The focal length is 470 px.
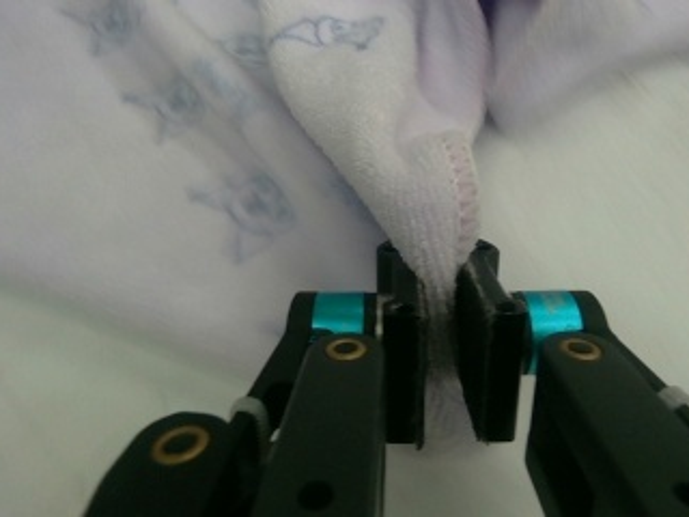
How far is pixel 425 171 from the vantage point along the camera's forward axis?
0.307ft

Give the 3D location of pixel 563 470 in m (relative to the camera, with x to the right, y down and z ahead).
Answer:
(0.031, 0.030, 0.064)

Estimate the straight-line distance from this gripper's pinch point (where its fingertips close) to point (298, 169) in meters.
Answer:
0.054

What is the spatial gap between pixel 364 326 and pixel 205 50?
5.00 inches

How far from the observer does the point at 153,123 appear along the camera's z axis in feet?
0.531

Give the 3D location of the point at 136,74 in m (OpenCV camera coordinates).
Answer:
(-0.072, -0.065, 0.170)

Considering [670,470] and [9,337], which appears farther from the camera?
[9,337]

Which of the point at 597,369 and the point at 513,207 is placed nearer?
the point at 597,369

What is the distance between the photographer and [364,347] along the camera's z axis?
7.0 centimetres

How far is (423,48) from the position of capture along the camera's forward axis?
0.431 ft

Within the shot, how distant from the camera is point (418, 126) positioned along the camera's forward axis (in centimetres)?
11.1

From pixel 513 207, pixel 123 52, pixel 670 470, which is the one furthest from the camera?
pixel 123 52

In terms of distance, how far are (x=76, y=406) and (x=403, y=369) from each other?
12.0 cm

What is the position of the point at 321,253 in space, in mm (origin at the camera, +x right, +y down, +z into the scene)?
(-6, -2, 134)

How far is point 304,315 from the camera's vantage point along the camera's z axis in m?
0.084

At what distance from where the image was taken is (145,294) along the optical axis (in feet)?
0.501

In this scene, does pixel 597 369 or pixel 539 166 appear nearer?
pixel 597 369

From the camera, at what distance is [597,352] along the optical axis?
0.216 ft

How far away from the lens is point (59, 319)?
0.161 m

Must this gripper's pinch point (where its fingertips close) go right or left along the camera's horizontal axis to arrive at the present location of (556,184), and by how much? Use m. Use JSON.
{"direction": "right", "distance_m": 0.051}

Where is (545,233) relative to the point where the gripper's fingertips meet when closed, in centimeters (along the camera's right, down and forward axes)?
(4.5, -1.4, 3.2)

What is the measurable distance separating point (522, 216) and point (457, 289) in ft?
0.222

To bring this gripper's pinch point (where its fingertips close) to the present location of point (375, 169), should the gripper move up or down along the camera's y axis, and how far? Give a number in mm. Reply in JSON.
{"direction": "up", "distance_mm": 25}

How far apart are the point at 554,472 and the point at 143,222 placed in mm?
125

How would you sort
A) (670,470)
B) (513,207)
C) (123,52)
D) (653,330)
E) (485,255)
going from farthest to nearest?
(123,52)
(513,207)
(653,330)
(485,255)
(670,470)

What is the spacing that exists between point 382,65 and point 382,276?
55 millimetres

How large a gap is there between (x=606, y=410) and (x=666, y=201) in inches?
4.53
